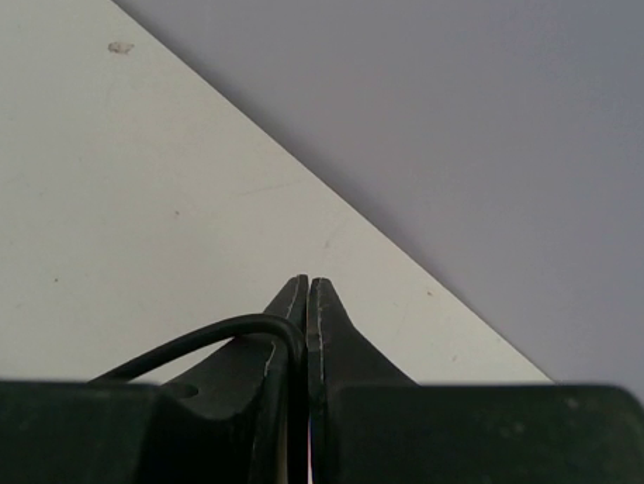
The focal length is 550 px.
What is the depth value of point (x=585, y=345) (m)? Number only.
0.584
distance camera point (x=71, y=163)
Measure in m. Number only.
0.613
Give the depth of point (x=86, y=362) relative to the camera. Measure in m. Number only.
0.512
